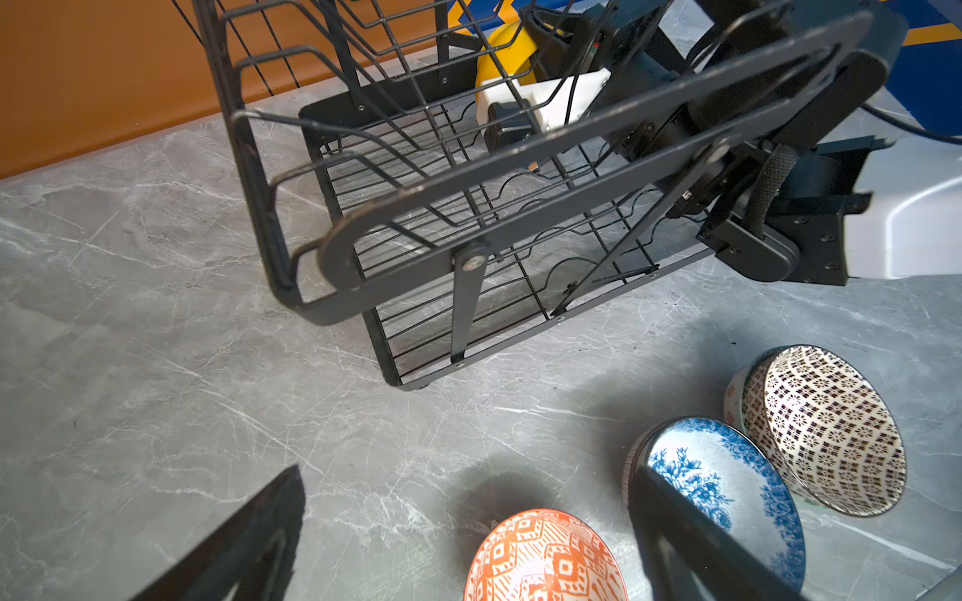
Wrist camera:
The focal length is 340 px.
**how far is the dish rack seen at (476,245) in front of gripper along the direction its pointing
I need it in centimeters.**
3.7cm

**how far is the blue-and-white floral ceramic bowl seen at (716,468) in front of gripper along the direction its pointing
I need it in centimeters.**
12.6cm

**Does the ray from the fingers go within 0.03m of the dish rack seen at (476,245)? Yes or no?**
No

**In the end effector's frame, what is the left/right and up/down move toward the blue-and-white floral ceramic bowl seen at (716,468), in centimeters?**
Right 20.8cm, down 15.9cm

